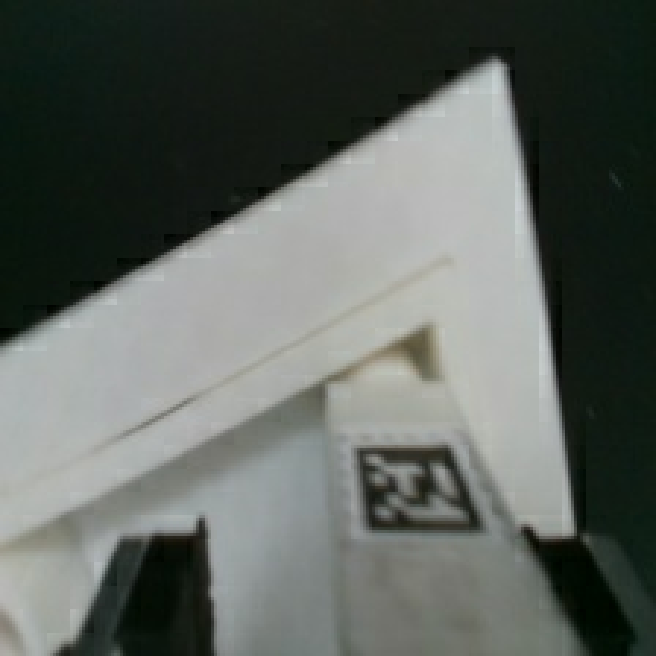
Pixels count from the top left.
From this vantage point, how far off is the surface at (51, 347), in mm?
118 millimetres, roughly.
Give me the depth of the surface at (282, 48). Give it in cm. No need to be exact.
That's 14 centimetres.
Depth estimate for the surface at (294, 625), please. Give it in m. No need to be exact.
I'd say 0.16 metres.
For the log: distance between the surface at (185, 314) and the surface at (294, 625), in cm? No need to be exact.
Around 8 centimetres, point to point.
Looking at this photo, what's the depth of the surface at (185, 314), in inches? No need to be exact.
It's 5 inches away.
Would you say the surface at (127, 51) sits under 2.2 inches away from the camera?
no
